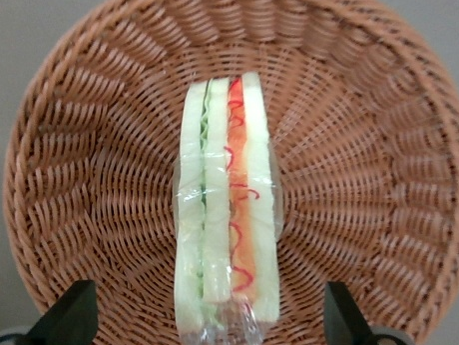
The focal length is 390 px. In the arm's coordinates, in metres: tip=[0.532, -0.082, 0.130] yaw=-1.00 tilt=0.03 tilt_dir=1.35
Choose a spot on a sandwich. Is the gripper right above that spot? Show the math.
Sandwich: pixel (225, 218)
Where the gripper would land: (214, 279)
Error right in the image ≈ 0.004 m
Error up in the image ≈ 0.021 m
Image right, in the arm's axes = (cos(yaw), sin(yaw)) = (cos(-1.00), sin(-1.00)) = (0.540, -0.841)
Image up, in the arm's axes = (-sin(yaw), cos(yaw)) = (0.841, 0.540)
Move = error right · image right + error up · image up = 0.004 · (0.540, -0.841) + 0.021 · (0.841, 0.540) = (0.020, 0.008) m
Target = tip + move = (0.532, -0.082) + (0.020, 0.008) = (0.552, -0.074) m
Distance to move = √(0.020² + 0.008²) = 0.022 m
Lined up (within 0.02 m)? 0.022 ≥ 0.02, so no
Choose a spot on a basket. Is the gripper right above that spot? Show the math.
Basket: pixel (100, 118)
Where the gripper would land: (214, 279)
Error right in the image ≈ -0.088 m
Error up in the image ≈ 0.067 m
Image right, in the arm's axes = (cos(yaw), sin(yaw)) = (cos(-1.00), sin(-1.00)) = (0.540, -0.841)
Image up, in the arm's axes = (-sin(yaw), cos(yaw)) = (0.841, 0.540)
Move = error right · image right + error up · image up = -0.088 · (0.540, -0.841) + 0.067 · (0.841, 0.540) = (0.009, 0.110) m
Target = tip + move = (0.532, -0.082) + (0.009, 0.110) = (0.541, 0.028) m
Distance to move = √(0.009² + 0.110²) = 0.110 m
Lined up (within 0.02 m)? 0.110 ≥ 0.02, so no
